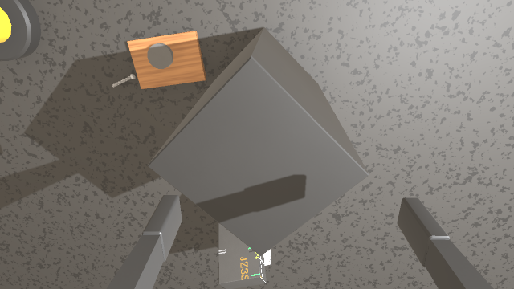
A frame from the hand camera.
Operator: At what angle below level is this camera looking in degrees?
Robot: ~66°
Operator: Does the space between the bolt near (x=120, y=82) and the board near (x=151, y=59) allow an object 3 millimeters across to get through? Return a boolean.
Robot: true
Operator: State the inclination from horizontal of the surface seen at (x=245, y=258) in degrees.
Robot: ~62°
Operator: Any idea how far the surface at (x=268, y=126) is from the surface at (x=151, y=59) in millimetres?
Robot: ~264 millimeters
